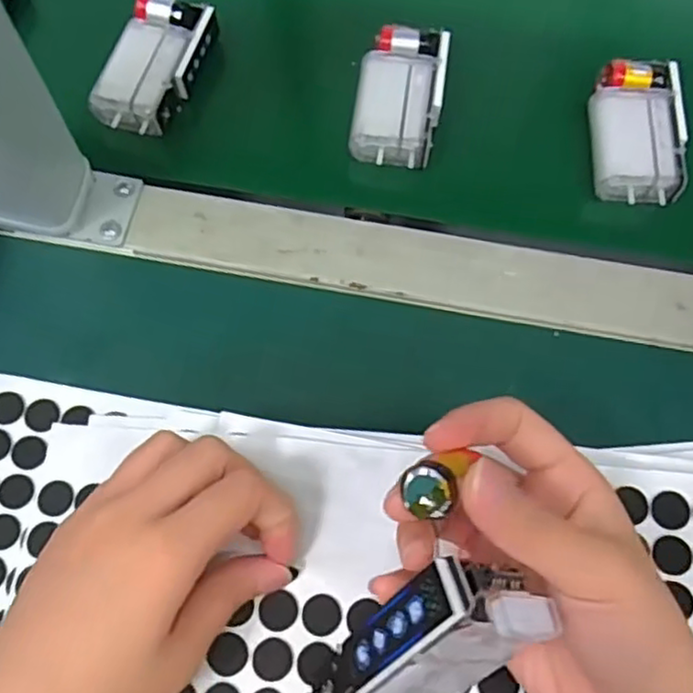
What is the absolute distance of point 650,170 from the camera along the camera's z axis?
0.334 meters

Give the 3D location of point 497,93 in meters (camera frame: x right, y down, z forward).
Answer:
(0.189, -0.316, 0.845)

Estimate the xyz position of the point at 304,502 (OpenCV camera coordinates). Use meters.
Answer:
(-0.017, 0.063, 0.272)

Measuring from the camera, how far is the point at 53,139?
308mm

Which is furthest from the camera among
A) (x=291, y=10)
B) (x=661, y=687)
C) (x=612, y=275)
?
(x=291, y=10)

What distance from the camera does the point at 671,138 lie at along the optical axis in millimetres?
339

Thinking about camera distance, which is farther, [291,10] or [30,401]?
[291,10]

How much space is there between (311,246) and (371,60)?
106 mm

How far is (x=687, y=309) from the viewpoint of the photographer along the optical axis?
12.93 inches

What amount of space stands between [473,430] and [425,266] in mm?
135

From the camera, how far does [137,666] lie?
211 mm

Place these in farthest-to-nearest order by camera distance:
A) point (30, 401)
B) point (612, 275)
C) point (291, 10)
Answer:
point (291, 10), point (612, 275), point (30, 401)

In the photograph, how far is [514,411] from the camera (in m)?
0.227

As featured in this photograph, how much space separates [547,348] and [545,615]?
0.155 metres

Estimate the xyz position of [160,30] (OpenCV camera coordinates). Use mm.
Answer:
(-99, -168, 358)

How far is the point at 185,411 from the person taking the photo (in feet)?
0.967

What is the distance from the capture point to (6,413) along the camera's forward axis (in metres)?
0.300

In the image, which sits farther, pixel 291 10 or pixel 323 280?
pixel 291 10

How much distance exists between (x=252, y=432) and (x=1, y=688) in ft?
0.404

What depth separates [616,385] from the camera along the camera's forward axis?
320mm

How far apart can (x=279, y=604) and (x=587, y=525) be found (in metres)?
0.118

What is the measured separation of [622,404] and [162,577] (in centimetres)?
22.2

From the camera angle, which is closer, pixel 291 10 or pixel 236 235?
pixel 236 235
